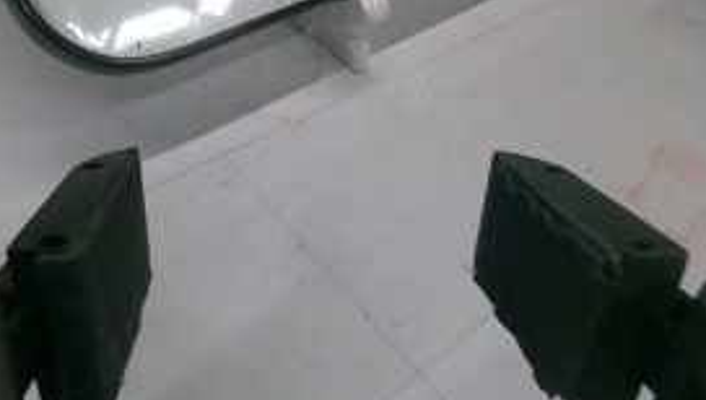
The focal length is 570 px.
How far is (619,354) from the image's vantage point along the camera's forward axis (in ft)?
0.279

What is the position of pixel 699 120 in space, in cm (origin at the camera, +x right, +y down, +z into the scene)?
(14.6, -3.3, 26.3)

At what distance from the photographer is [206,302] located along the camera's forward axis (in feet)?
0.491

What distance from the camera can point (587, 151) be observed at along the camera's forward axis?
0.232 m

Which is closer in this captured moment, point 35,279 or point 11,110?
point 35,279

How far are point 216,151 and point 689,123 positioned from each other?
201 millimetres

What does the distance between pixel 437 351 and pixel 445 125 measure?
3.71 inches

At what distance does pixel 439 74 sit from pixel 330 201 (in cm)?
8.7

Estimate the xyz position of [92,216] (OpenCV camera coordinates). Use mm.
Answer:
(-39, 2, 80)

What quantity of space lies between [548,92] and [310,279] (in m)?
0.144

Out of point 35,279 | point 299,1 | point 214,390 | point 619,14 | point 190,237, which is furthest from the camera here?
point 619,14

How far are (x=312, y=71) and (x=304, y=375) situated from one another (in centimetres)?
12.4

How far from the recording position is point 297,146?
0.195 meters

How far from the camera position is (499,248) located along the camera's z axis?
0.107 metres

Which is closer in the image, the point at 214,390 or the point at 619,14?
the point at 214,390

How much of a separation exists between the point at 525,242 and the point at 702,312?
0.029 metres

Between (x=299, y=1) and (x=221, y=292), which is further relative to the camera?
(x=299, y=1)

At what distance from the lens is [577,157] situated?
22.8 centimetres

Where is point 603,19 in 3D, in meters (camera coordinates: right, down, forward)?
(0.120, -0.087, 0.299)

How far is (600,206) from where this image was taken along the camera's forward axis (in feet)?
0.309

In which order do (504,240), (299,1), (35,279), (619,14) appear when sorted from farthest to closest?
(619,14) > (299,1) > (504,240) > (35,279)

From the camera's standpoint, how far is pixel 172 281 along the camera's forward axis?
151 millimetres

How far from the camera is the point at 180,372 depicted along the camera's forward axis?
0.445 ft
